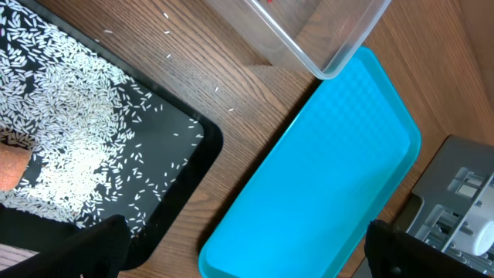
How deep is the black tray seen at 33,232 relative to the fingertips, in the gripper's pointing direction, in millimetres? approx. 101 millimetres
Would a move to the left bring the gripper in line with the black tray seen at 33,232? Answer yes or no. yes
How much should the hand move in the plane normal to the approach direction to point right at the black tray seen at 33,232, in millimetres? 202 millimetres to the left / 110 millimetres down
